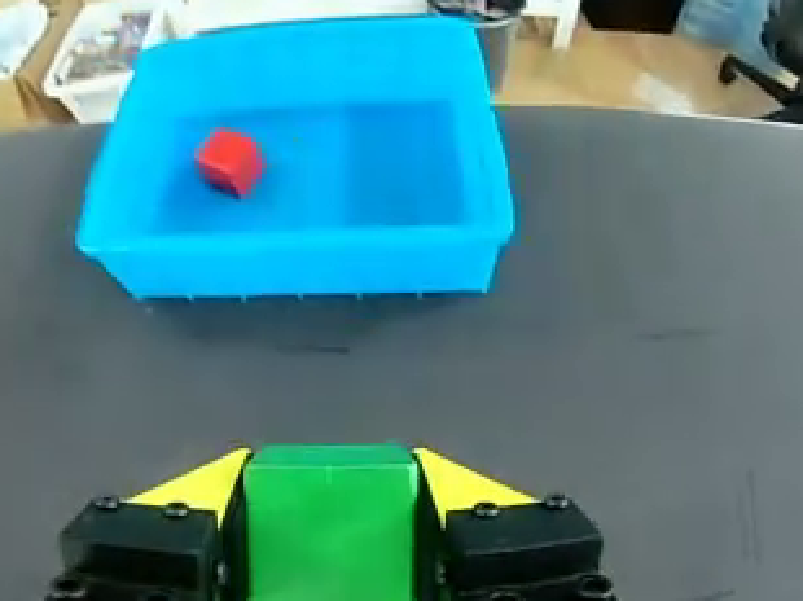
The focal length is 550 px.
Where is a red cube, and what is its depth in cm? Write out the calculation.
Position in the image: (226, 161)
Endpoints: (206, 137), (254, 185)
Apparent size = √((254 − 206)² + (185 − 137)²) = 68 px
Actual size ≈ 4.4 cm
Depth = focal length × actual size ÷ apparent size = 550 × 4.4 ÷ 68 = 35.6 cm
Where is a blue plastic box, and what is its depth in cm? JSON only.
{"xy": [286, 260], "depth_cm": 27.4}
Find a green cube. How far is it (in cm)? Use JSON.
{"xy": [330, 540], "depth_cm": 10.2}
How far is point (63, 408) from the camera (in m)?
0.290
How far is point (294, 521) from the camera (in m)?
0.102
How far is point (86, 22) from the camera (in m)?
1.458
